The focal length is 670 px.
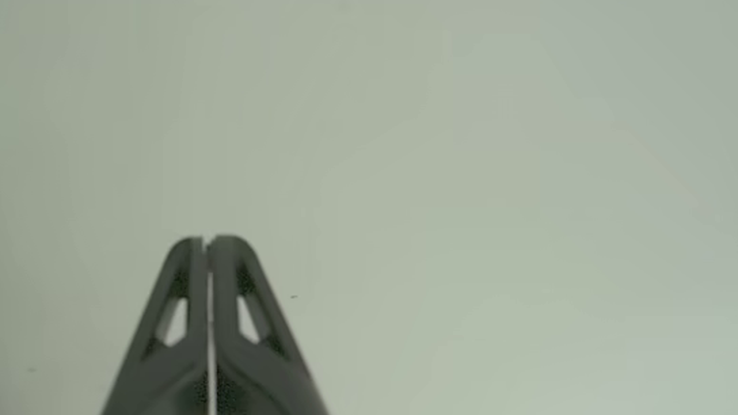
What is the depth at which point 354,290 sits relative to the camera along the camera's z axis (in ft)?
2.72

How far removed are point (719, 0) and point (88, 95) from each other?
1.976ft

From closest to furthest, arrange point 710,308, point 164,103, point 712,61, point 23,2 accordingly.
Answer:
point 23,2 < point 164,103 < point 712,61 < point 710,308

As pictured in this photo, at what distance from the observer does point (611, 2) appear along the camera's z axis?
0.68m

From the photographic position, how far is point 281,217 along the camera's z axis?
74.9 cm

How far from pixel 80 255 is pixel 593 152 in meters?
0.57

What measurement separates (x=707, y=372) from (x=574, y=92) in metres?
0.50

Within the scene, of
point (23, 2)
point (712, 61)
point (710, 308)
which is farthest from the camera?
point (710, 308)

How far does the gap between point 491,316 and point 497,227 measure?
0.14 m

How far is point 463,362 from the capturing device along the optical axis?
0.93 metres

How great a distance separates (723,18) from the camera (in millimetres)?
712

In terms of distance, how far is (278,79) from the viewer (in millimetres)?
656

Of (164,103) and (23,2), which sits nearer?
(23,2)

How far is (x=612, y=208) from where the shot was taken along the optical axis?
0.82 metres

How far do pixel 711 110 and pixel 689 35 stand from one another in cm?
9.3

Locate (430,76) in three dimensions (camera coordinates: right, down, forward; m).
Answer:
(0.057, -0.129, 0.689)

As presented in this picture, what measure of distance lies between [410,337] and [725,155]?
395mm

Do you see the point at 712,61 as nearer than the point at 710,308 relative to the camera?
Yes

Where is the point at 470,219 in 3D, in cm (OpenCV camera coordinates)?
(10.8, 1.3, 79.9)

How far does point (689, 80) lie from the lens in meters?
0.74

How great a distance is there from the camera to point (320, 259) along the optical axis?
794 mm

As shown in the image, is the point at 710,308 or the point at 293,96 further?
the point at 710,308

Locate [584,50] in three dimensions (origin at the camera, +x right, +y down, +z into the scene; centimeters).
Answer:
(20.0, -15.1, 70.6)
